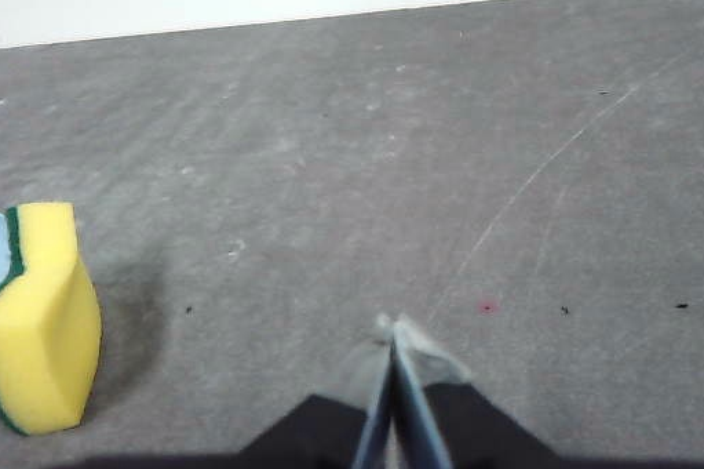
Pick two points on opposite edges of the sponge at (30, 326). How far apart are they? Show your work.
Real size ~ 8.6 cm
Edge pixels: (9, 248), (58, 429)
Apparent size = sqrt((58 - 9)**2 + (429 - 248)**2) = 188 px
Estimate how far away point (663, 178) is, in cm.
37.7
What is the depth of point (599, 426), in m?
0.243
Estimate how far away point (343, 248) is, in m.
0.360
